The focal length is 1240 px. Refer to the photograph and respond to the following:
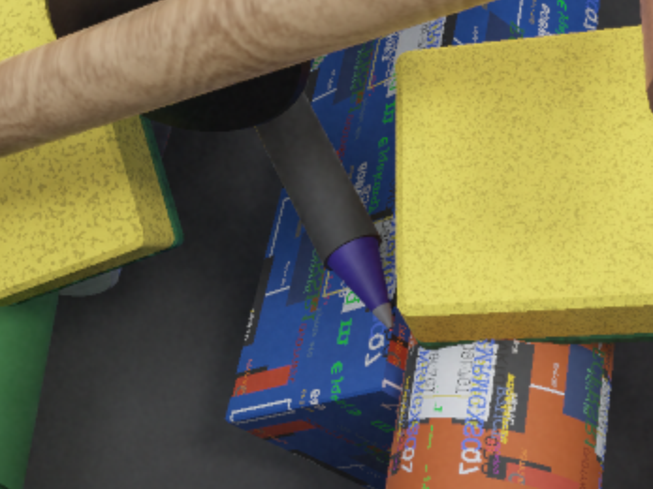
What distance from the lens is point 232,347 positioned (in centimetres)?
45.2

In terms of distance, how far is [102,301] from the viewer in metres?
0.47

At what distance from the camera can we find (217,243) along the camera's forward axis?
0.47 meters

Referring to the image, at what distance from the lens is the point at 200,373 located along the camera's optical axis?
0.45 meters

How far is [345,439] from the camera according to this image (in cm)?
37.6

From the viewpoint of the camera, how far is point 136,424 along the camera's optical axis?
44.2cm

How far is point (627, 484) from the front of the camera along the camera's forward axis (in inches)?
16.22

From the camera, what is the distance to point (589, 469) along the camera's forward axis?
0.31m

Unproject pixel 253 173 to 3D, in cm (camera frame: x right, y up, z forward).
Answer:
(-2.9, 2.8, 48.6)

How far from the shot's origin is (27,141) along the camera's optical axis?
1.057 feet
